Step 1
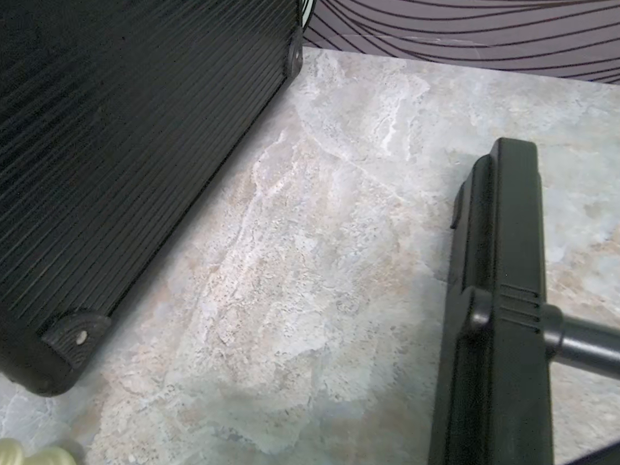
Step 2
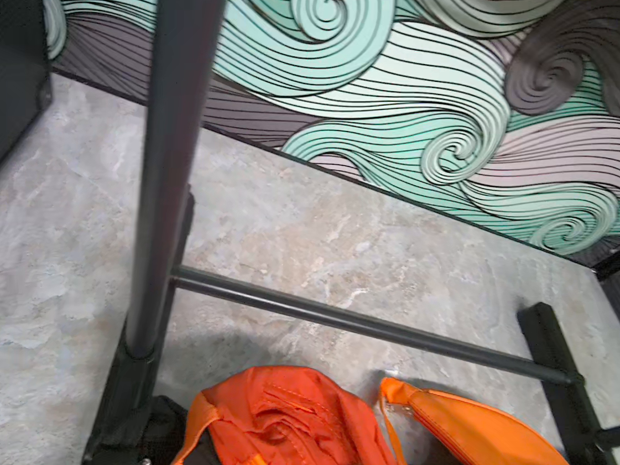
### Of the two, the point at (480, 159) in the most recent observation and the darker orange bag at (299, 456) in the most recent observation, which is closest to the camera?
The darker orange bag at (299, 456) in the most recent observation

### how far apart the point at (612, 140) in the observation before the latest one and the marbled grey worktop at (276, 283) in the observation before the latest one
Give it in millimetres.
271 millimetres

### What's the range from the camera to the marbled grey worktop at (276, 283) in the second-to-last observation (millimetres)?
215 millimetres

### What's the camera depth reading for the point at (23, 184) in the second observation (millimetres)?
374 millimetres

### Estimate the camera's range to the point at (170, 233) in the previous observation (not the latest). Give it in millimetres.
208 millimetres

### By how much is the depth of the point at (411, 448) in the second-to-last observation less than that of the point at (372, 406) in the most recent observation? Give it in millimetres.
243 millimetres

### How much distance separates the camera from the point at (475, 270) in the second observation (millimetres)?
639 millimetres

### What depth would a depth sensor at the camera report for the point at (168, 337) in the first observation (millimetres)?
192 millimetres

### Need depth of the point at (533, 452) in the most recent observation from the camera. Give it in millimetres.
382 millimetres

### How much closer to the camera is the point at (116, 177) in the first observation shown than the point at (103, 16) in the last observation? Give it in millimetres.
325 millimetres

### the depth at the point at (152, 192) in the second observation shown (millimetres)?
169 millimetres

